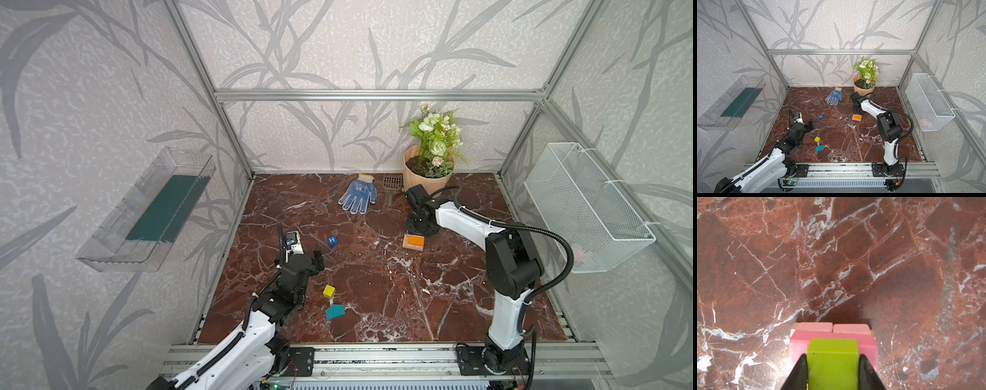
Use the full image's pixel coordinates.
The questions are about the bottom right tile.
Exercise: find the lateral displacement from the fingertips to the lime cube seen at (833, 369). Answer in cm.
right 0.2
